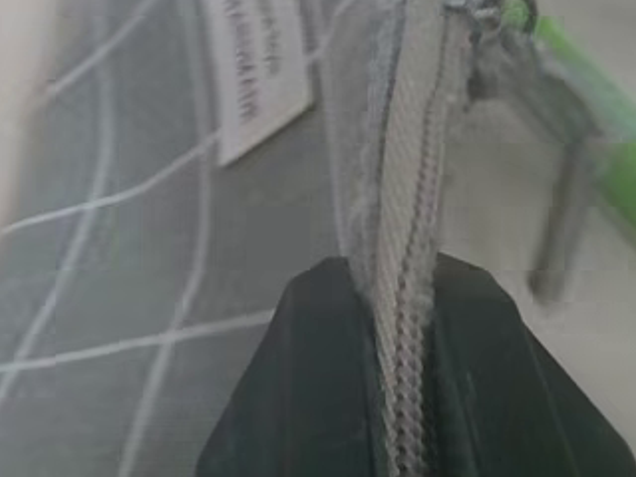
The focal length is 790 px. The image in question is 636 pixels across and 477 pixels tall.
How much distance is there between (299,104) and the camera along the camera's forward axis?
0.13 m

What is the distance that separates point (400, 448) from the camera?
65 millimetres

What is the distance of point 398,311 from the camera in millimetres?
70

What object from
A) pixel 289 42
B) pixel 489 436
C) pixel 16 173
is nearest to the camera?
pixel 489 436

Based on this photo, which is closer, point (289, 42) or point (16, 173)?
point (289, 42)

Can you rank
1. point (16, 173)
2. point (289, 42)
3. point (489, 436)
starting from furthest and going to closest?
point (16, 173) → point (289, 42) → point (489, 436)

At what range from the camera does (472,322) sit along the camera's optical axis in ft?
0.23

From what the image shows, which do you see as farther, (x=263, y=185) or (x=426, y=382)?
(x=263, y=185)

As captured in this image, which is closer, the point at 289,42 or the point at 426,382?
the point at 426,382

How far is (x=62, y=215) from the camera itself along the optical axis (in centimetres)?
17.8

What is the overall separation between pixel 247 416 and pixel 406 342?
1.5 centimetres

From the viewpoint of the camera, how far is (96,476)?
0.12 meters

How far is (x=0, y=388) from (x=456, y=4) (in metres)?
0.11

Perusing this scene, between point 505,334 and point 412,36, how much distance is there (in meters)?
0.04

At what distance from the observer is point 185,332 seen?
5.25 inches

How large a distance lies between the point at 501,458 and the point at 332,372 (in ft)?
0.05

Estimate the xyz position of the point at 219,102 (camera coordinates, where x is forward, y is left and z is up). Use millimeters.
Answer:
(151, 19, 26)

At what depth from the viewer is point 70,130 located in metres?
0.20

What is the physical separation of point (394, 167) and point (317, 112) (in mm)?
47

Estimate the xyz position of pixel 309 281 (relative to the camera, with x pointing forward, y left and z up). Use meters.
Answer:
(0.077, 0.001, -0.004)

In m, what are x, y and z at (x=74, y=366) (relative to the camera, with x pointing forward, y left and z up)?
(0.141, 0.044, -0.023)

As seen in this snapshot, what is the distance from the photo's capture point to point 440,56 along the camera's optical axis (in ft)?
0.28
